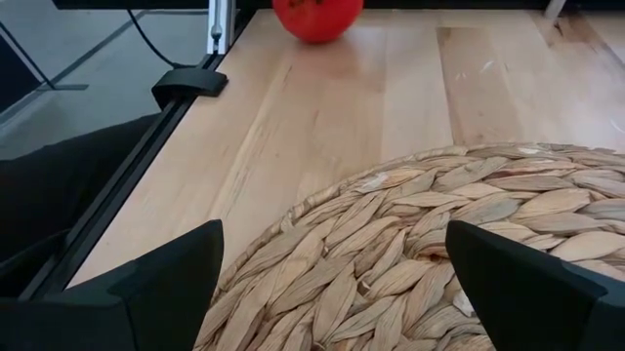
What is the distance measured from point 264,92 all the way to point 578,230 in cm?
21.7

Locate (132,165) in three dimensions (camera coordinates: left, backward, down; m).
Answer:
(0.121, -0.211, -0.008)

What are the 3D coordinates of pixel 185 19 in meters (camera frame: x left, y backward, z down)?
(0.936, -2.315, -1.168)

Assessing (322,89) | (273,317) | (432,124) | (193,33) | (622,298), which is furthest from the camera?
(193,33)

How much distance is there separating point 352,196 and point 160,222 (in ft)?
0.35

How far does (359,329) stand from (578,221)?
0.12 m

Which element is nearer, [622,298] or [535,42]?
[622,298]

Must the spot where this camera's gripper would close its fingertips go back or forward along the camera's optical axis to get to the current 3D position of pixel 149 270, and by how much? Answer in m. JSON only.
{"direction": "back", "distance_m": 0.043}

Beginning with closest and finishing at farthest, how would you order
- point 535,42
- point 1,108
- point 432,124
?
point 432,124
point 535,42
point 1,108

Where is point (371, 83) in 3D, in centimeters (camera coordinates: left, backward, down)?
(-4.8, -25.2, -7.5)

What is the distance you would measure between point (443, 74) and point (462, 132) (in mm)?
71

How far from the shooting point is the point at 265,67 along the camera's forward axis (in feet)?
0.92

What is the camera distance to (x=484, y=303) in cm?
8.8

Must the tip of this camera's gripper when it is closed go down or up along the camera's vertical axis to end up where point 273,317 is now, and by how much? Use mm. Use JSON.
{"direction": "down", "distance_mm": 39}

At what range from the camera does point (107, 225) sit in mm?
179

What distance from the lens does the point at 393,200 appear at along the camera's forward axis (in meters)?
0.16

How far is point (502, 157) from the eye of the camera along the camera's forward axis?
17.7cm

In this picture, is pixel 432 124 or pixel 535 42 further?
pixel 535 42

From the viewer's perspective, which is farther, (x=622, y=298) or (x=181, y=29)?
(x=181, y=29)

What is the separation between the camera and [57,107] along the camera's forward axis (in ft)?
5.50

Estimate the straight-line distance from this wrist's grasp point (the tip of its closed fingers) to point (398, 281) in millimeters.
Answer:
46

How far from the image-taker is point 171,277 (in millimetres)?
70

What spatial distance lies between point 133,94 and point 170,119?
5.757 ft

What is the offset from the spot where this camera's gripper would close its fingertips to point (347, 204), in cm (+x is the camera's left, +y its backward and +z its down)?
(-0.8, -5.7, -0.4)

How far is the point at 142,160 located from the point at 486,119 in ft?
0.78

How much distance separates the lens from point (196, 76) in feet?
0.86

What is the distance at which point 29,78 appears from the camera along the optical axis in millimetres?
1799
